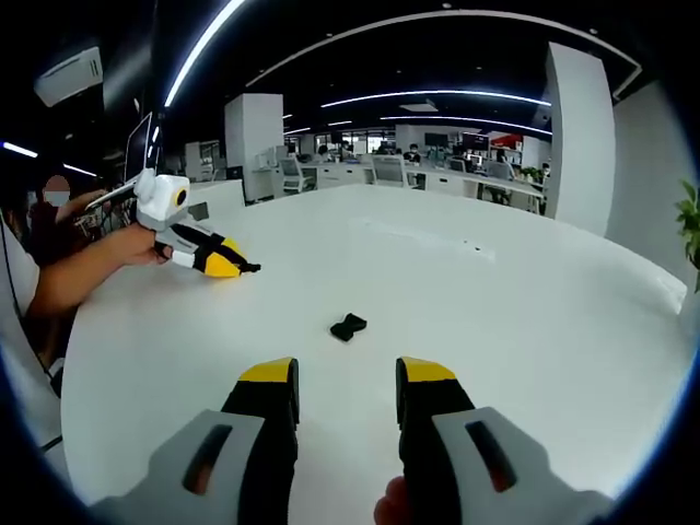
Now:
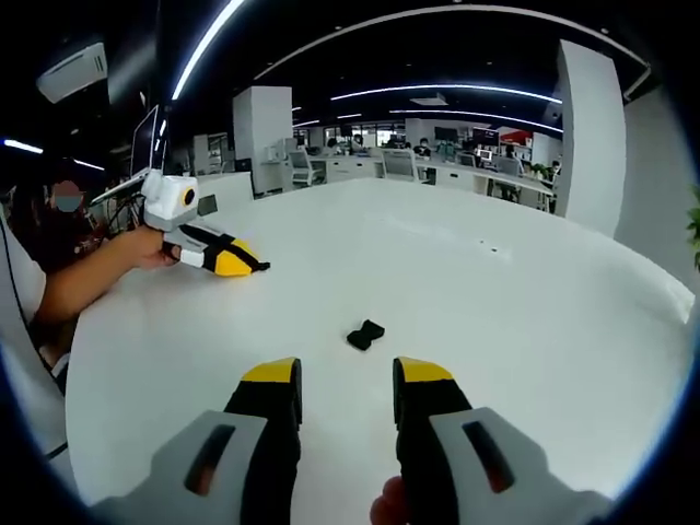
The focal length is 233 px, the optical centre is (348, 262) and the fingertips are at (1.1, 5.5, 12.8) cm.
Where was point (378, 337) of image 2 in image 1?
[360, 329]
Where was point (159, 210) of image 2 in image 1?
[151, 210]
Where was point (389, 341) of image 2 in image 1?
[372, 334]
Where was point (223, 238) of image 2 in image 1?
[214, 238]
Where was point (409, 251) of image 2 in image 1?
[396, 252]
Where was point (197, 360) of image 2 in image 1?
[189, 358]
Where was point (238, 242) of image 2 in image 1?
[229, 242]
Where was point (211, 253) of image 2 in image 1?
[201, 254]
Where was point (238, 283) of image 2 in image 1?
[229, 285]
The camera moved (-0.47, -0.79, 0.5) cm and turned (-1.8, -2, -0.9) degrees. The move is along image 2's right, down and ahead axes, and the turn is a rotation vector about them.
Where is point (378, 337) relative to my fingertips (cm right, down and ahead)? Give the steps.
Same point in image 1: (360, 329)
Lens distortion: too large to triangulate
Estimated depth ≈ 18.8 cm
Right of the camera ≈ 2.5 cm
Down from the camera ≈ 6.4 cm
From the fingertips = (right, down, depth) − fingertips = (2.5, 6.4, 18.8) − (1.1, 5.5, 12.8) = (1.4, 0.9, 6.0) cm
Is that point where the fingertips would close? no
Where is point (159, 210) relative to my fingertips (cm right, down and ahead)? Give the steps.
Same point in image 1: (151, 210)
Lens distortion: too large to triangulate
Estimated depth ≈ 19.8 cm
Right of the camera ≈ -22.0 cm
Down from the camera ≈ -6.0 cm
From the fingertips = (right, down, depth) − fingertips = (-22.0, -6.0, 19.8) − (1.1, 5.5, 12.8) = (-23.1, -11.5, 7.0) cm
Is that point where the fingertips would close? no
